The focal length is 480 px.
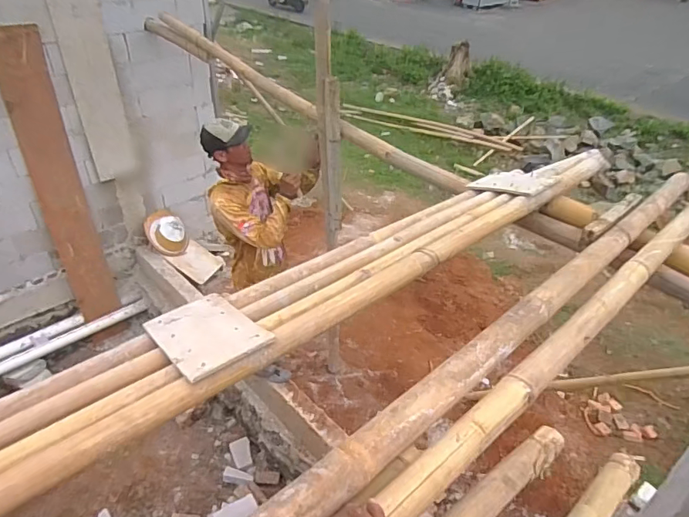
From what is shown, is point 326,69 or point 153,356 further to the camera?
point 326,69

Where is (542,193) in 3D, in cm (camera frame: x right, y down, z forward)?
(59.9, -19.7, 144.9)

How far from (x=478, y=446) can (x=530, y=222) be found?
3.711 feet

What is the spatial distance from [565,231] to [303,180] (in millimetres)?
1306

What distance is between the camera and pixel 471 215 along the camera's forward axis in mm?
1372

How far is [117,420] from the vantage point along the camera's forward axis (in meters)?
0.785

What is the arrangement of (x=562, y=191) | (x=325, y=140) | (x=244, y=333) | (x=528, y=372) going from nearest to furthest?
(x=528, y=372) → (x=244, y=333) → (x=562, y=191) → (x=325, y=140)

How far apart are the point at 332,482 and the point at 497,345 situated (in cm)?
39.2

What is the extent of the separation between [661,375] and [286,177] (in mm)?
2108

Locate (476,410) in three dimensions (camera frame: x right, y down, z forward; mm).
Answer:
(208, 239, 754)

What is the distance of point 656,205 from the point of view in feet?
4.667

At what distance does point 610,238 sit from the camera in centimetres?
119.6

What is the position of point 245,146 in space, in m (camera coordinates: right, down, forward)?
(-0.465, -0.524, 2.254)

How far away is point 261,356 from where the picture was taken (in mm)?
907

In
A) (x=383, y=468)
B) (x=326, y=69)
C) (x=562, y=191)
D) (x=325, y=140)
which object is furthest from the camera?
(x=325, y=140)

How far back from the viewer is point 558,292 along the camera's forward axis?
3.282 feet

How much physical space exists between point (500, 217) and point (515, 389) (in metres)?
0.660

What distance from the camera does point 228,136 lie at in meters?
2.225

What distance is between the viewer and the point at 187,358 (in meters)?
0.896

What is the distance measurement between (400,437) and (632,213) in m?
1.084

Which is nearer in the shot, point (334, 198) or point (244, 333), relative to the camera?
point (244, 333)

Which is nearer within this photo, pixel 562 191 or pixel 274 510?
pixel 274 510

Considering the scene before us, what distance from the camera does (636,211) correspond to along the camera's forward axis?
138.3 cm
